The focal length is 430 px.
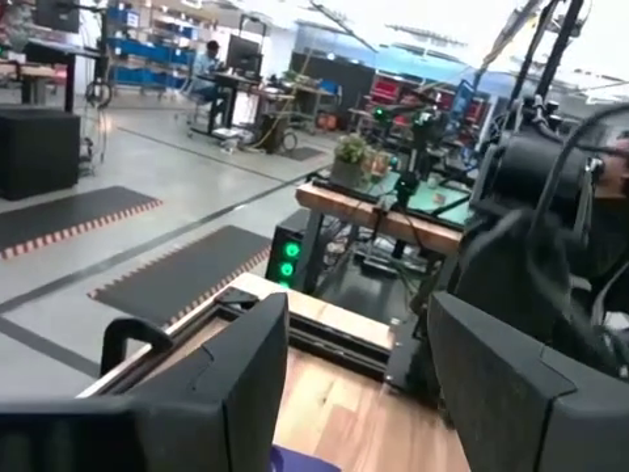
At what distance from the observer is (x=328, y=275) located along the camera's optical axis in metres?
2.613

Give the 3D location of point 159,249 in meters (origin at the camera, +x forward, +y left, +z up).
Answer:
(2.838, 1.028, -0.091)

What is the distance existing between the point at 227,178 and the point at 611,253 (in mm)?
3770

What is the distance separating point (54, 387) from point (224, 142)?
4.592m

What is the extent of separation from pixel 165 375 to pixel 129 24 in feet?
19.366

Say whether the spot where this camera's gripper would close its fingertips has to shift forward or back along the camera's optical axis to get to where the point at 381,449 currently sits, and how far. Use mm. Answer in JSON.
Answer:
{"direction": "forward", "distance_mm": 445}

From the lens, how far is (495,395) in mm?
72

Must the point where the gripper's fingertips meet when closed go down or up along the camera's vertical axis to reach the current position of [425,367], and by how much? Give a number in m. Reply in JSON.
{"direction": "down", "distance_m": 0.188}

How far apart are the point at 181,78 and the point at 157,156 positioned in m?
1.164

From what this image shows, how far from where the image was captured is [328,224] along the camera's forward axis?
2.139 m

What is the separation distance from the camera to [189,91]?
17.884ft

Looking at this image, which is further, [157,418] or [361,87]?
[361,87]

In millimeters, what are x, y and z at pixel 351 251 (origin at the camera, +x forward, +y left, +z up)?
(2893, -256, -103)

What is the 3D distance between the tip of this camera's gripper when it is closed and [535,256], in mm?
204

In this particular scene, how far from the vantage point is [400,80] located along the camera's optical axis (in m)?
5.139

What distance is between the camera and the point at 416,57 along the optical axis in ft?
16.426

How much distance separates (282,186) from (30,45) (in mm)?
2607

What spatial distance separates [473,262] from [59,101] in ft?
14.010

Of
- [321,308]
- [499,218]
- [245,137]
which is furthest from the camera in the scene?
[245,137]

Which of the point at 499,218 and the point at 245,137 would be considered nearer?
the point at 499,218

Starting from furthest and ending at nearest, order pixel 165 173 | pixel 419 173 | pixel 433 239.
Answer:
1. pixel 165 173
2. pixel 419 173
3. pixel 433 239

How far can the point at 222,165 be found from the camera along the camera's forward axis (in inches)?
202.80

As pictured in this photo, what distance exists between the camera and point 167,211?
347.9 centimetres

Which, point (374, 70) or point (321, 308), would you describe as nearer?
point (321, 308)

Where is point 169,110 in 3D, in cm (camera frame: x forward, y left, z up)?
(628.9, 212.5, 184.0)

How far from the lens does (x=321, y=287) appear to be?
2506 mm

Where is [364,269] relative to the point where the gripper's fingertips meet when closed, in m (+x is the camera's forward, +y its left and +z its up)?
(2.636, -0.315, -0.196)
